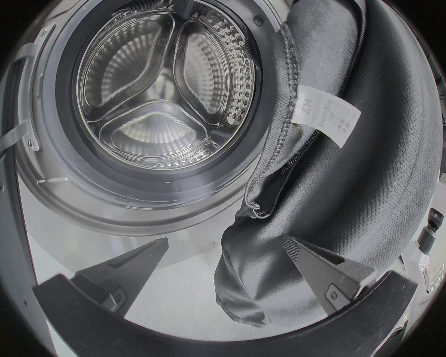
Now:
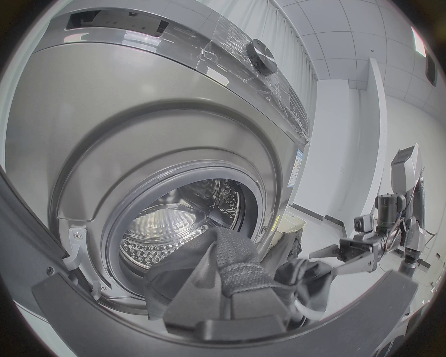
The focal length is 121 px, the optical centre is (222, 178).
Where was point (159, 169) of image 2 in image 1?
out of view
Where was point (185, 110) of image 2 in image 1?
out of view
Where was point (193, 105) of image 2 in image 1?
out of view
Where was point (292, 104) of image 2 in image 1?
out of view
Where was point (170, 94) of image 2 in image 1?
out of view
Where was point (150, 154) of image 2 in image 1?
out of view
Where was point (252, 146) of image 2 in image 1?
out of view
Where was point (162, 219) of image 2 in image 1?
[153, 129]
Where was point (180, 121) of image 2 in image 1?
out of view
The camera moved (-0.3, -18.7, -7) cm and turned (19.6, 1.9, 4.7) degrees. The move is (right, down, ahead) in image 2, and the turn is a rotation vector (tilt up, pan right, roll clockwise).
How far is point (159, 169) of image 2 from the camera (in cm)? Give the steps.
Match in image 1: out of view, so can't triangulate
Depth ≈ 12.2 cm
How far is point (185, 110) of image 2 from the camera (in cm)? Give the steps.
Match in image 1: out of view, so can't triangulate
Depth ≈ 11.7 cm
